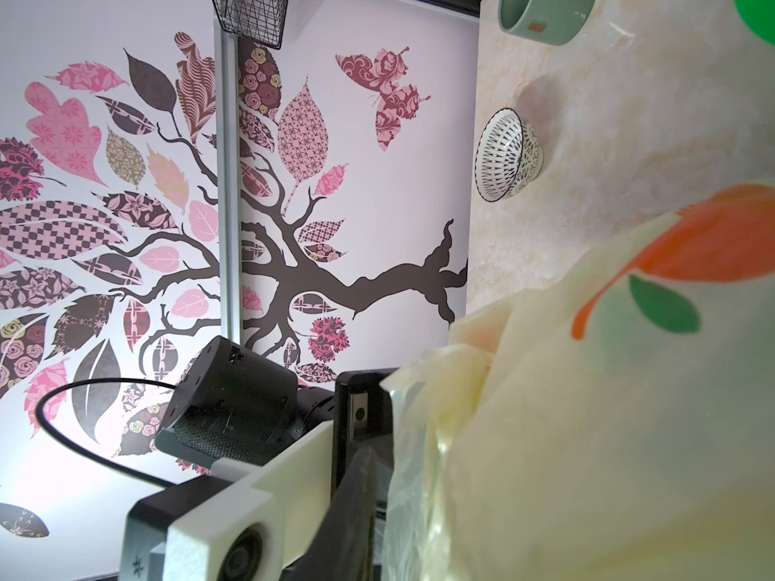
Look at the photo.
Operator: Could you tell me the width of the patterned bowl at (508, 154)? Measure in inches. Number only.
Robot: 4.4
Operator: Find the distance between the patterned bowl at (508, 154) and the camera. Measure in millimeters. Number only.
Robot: 485
